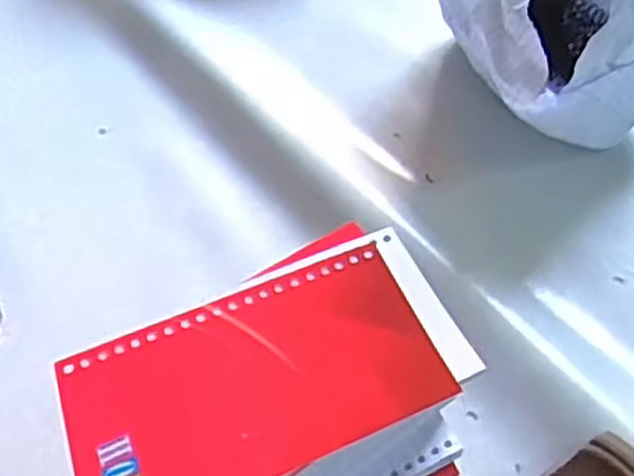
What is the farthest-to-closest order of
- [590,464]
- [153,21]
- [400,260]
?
[153,21] > [590,464] > [400,260]

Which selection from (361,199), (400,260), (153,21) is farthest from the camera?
(153,21)

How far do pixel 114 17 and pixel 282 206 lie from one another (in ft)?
0.865

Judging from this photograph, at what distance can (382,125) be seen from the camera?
58.9cm

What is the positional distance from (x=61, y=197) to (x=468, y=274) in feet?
0.917

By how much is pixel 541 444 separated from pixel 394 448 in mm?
112

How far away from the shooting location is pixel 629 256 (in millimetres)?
492

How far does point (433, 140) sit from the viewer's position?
57.1 cm

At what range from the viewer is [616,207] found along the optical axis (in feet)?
1.708

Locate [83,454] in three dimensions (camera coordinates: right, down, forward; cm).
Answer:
(-7.8, 7.3, 29.2)

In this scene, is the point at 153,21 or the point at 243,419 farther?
the point at 153,21

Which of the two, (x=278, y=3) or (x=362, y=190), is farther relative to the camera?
(x=278, y=3)

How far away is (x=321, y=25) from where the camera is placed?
668 mm

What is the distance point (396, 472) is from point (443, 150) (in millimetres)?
280

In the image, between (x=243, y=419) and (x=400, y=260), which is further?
(x=400, y=260)

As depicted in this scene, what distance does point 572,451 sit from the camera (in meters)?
0.402

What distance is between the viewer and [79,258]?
540 millimetres

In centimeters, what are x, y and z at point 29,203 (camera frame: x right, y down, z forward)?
(-19.2, -2.4, 57.4)

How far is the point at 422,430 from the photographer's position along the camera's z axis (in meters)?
0.346

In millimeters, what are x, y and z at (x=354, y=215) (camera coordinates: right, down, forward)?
(24, -14, 527)

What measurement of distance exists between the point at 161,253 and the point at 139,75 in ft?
0.580

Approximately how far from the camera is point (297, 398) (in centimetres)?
29.6

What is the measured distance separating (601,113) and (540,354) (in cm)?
16.6
